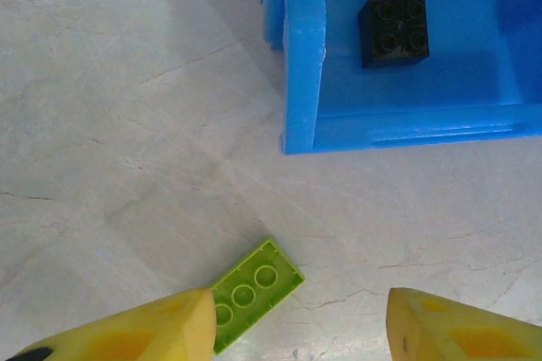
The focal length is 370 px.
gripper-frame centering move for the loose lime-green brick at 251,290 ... left by 2.6 cm; down by 7.8 cm
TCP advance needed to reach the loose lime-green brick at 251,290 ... 8.6 cm
